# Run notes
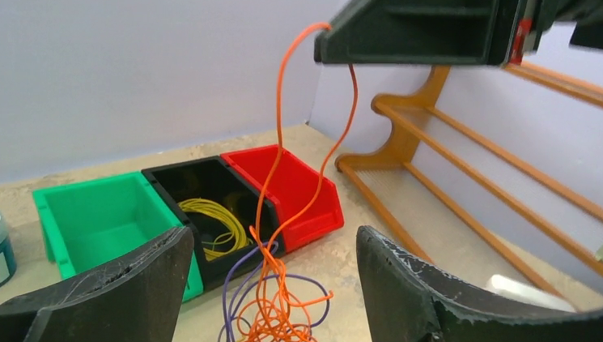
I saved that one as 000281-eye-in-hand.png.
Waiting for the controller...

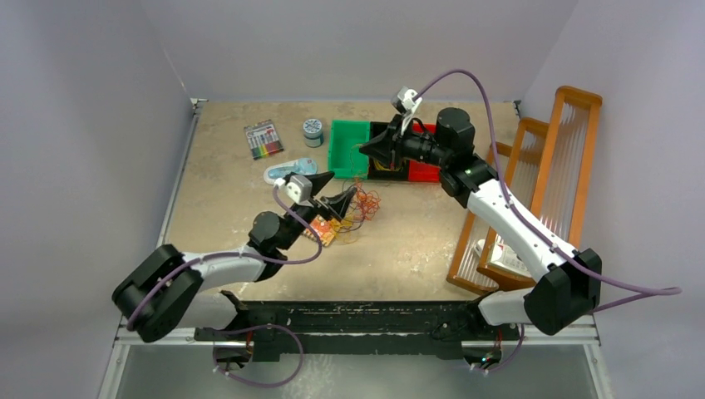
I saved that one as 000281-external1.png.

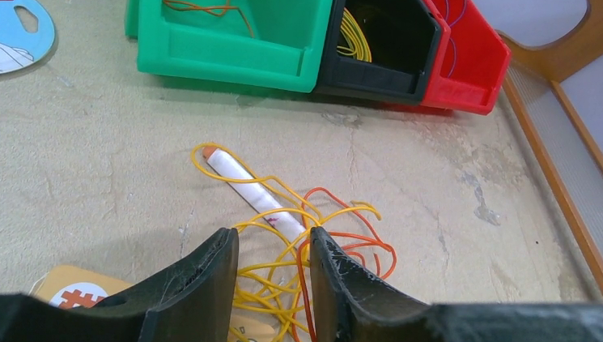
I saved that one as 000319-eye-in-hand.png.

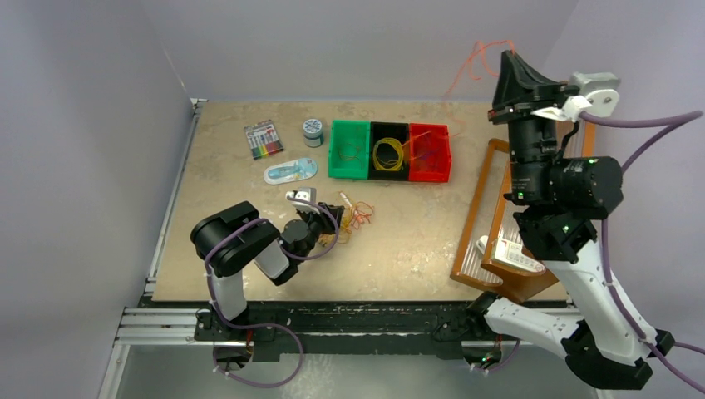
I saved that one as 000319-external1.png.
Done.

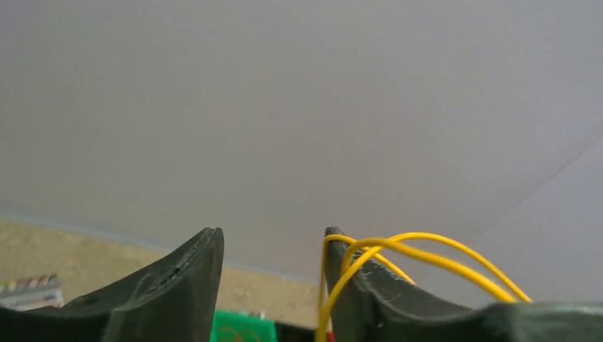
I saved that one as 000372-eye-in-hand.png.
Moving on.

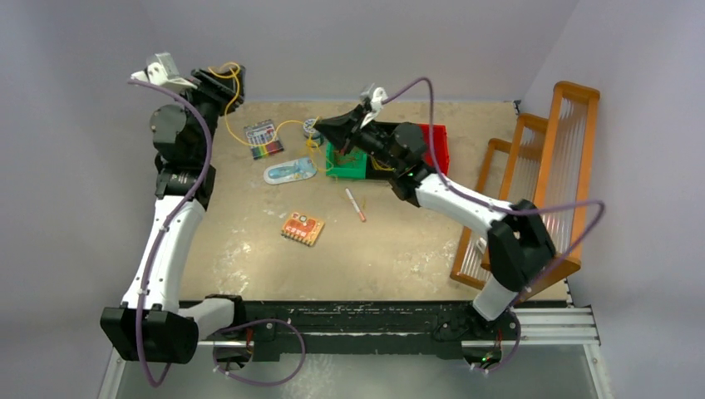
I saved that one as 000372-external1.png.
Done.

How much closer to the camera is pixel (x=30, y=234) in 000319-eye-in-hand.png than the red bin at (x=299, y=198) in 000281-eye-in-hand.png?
43.2 centimetres

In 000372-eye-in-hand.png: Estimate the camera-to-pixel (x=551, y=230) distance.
approximately 81.1 centimetres

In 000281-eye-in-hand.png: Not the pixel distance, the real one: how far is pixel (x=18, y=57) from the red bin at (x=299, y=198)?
approximately 43.9 centimetres

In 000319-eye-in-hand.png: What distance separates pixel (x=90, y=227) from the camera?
approximately 16.1 centimetres

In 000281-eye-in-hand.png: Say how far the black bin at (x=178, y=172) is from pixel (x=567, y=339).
approximately 49.1 centimetres

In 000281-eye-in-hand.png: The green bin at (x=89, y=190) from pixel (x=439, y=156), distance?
approximately 63.7 centimetres

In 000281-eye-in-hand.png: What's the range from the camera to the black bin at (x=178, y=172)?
approximately 48.7 centimetres

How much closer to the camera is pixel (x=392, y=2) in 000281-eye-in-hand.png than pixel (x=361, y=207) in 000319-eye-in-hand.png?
9.3 centimetres

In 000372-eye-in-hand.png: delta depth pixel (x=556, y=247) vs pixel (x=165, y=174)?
approximately 23.9 centimetres

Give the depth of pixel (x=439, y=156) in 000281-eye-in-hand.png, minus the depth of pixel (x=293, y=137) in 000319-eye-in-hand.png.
47.7 centimetres

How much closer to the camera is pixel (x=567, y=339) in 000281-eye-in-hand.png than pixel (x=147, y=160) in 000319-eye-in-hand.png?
15.1 centimetres

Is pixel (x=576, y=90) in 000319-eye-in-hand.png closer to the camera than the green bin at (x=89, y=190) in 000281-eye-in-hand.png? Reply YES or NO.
NO

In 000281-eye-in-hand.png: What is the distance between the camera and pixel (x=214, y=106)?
approximately 71.0 centimetres

